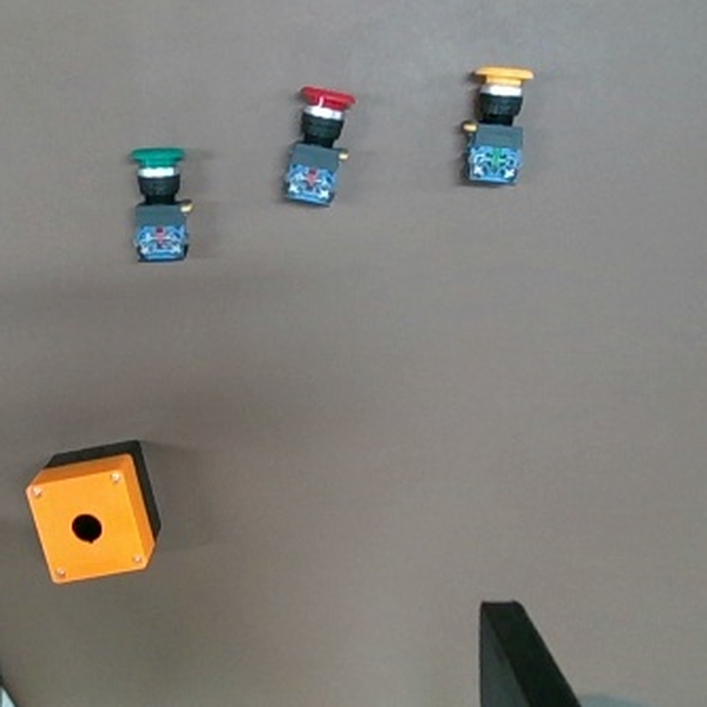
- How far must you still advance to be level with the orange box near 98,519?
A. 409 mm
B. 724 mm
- A
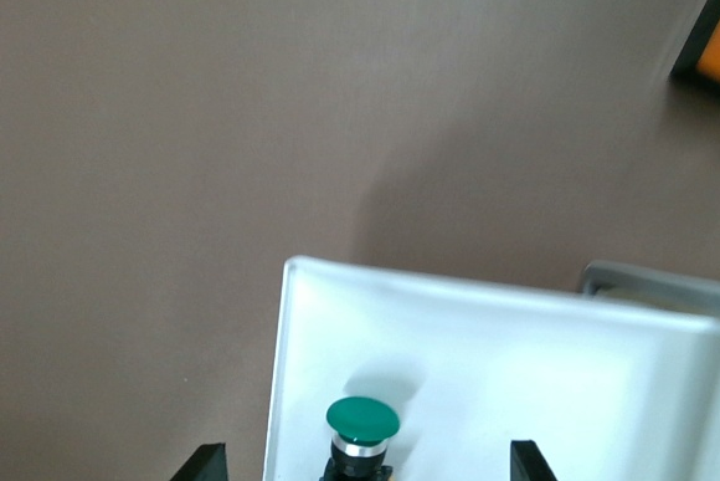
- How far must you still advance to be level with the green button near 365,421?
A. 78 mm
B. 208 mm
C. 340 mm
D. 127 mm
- A
